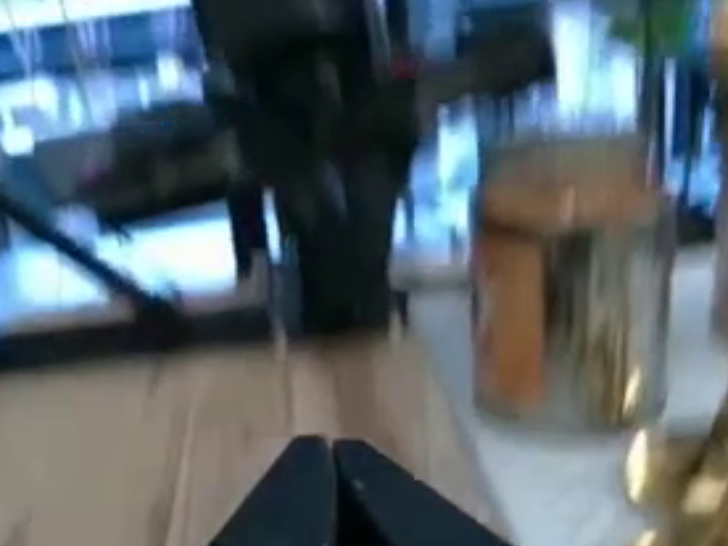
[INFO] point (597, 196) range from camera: 324 millimetres.
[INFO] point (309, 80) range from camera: 339 millimetres.
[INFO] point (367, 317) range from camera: 813 millimetres.
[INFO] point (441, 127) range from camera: 361 millimetres.
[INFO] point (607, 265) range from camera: 309 millimetres.
